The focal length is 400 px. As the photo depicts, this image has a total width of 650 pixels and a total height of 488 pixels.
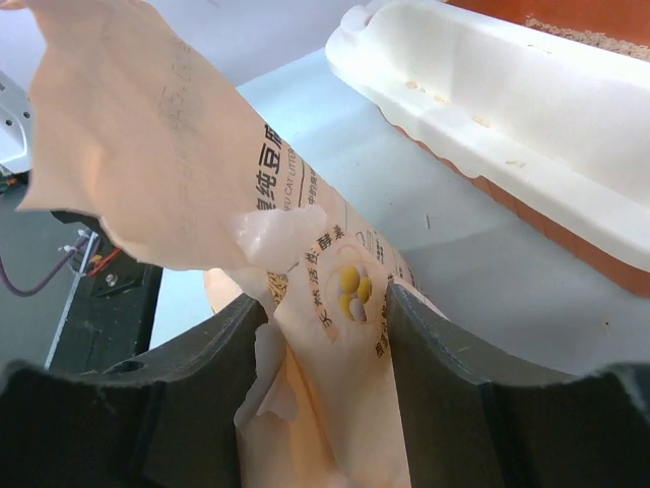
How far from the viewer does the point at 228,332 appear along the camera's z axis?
3.78 inches

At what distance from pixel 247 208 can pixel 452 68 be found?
0.635ft

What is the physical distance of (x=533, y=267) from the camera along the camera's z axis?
11.90 inches

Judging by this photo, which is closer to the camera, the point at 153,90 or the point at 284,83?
the point at 153,90

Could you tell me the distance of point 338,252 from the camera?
14.3cm

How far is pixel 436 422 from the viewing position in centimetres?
7.9

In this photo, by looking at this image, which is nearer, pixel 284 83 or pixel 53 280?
pixel 53 280

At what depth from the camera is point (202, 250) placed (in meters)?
0.113

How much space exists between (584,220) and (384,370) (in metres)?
0.132

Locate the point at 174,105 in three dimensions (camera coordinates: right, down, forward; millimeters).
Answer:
(-45, -41, 115)

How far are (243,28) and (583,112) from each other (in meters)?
0.597

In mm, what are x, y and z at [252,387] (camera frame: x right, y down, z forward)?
(-22, 41, 115)

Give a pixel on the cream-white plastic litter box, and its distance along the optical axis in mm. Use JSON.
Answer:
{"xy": [508, 113], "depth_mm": 228}

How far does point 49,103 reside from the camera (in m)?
0.094

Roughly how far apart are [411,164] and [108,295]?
382 mm

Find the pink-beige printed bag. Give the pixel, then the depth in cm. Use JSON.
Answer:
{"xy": [335, 276], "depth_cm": 13.9}

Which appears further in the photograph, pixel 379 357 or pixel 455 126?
pixel 455 126

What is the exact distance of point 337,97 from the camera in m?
0.536

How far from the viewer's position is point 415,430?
9.7 cm
